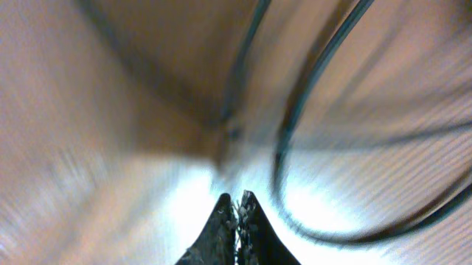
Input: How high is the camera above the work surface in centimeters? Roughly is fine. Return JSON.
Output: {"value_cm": 11}
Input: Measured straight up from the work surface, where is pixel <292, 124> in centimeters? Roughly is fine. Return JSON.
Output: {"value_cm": 0}
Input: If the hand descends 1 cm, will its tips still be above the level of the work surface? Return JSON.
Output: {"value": true}
